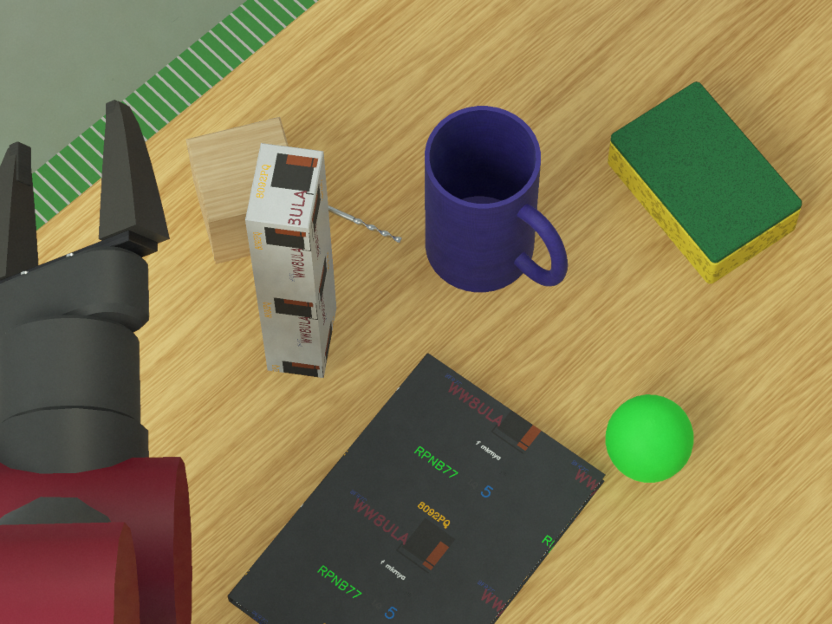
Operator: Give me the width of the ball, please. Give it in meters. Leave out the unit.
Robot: 0.05
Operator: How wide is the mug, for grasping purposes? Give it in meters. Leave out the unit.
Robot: 0.07
